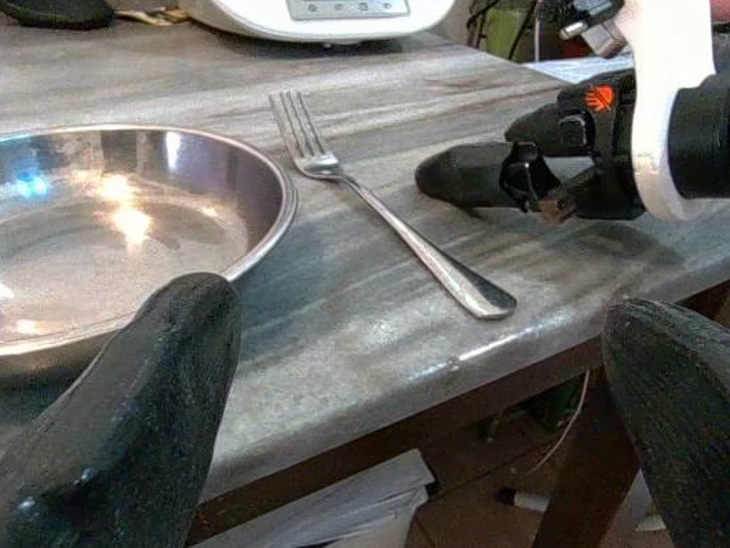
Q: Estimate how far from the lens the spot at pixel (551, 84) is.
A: 18.3 in
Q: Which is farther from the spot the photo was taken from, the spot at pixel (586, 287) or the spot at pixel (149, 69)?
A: The spot at pixel (149, 69)
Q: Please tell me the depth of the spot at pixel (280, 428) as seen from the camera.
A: 6.3 in
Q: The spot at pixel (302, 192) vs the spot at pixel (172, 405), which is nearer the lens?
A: The spot at pixel (172, 405)
